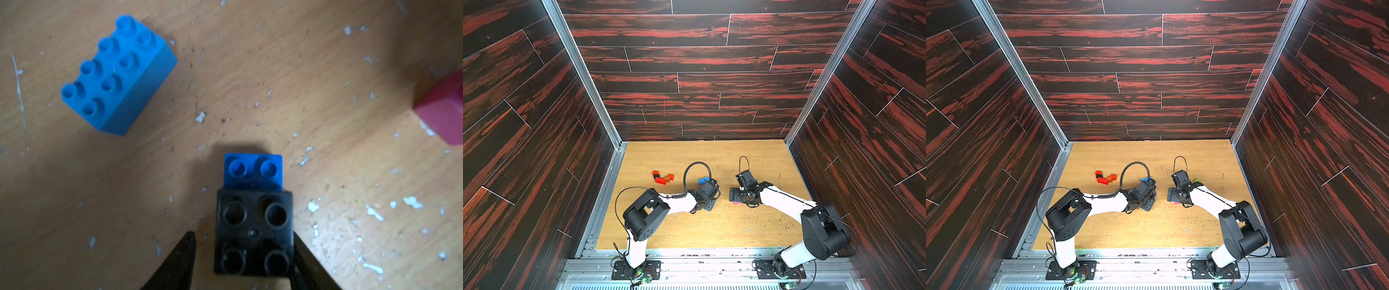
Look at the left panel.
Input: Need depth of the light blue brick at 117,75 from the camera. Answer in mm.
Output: 91
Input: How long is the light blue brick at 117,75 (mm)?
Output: 59
